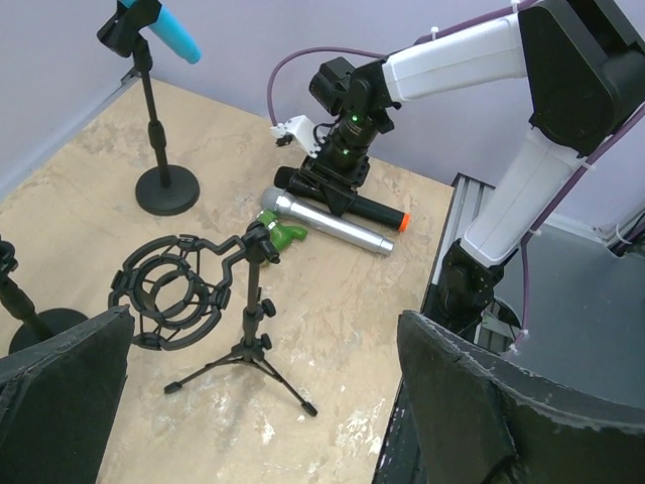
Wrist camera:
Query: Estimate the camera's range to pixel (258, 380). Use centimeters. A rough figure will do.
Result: 58 centimeters.
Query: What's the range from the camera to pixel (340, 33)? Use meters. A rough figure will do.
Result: 0.75 meters.
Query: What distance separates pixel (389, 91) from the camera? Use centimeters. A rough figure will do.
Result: 54 centimeters.
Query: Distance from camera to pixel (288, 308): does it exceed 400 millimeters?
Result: Yes.
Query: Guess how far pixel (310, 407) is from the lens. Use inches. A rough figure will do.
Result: 22 inches.
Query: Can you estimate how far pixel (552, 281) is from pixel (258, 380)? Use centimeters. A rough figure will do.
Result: 52 centimeters.
